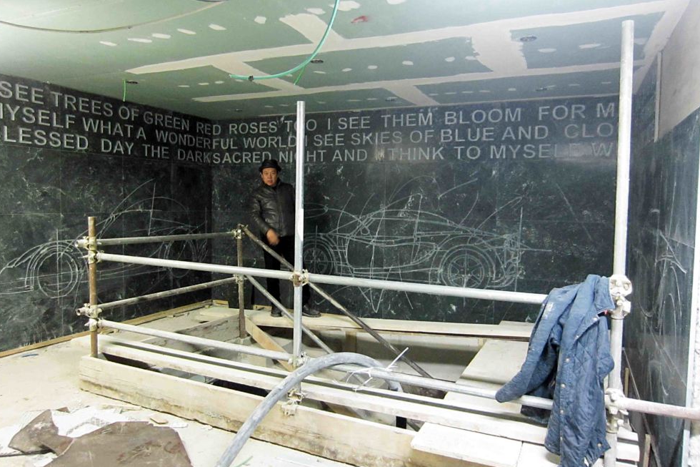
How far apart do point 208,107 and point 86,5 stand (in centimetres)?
268

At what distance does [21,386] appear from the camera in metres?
3.04

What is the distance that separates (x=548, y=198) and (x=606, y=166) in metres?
0.55

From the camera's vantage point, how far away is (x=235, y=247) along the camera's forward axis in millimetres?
5615

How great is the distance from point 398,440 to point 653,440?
57.4 inches

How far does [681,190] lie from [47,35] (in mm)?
3443

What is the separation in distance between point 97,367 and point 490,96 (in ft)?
12.3

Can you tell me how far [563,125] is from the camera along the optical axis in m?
4.26

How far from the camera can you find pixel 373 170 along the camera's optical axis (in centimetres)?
499

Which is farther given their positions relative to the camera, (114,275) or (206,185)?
(206,185)

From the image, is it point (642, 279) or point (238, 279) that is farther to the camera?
point (238, 279)

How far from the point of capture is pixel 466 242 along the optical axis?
4634 millimetres

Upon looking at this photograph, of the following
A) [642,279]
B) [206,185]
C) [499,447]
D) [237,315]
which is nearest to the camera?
[499,447]

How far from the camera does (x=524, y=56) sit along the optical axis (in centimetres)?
304

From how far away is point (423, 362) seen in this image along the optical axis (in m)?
4.35

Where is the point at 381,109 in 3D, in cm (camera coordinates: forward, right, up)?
(493, 34, 131)

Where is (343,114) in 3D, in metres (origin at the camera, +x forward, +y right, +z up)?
(5.10, -0.07, 1.31)

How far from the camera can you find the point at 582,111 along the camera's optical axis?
4.18 metres

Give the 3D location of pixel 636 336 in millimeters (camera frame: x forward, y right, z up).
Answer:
(3233, 1972, -709)

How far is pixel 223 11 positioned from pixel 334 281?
148cm

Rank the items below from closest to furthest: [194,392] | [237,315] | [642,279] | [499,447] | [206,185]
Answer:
[499,447] → [194,392] → [642,279] → [237,315] → [206,185]

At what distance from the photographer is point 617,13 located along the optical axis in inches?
91.4
